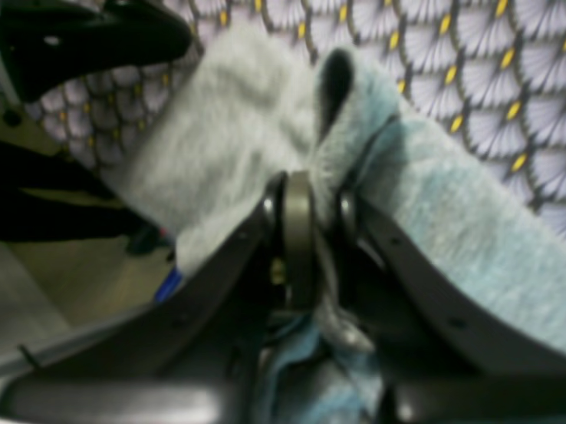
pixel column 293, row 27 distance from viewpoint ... 8.0 inches
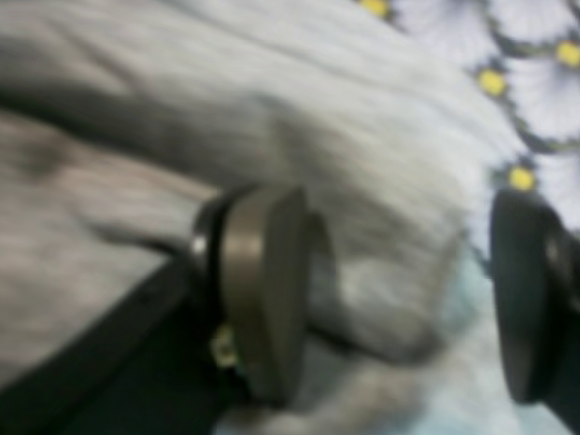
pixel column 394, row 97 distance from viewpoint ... 5.2 inches
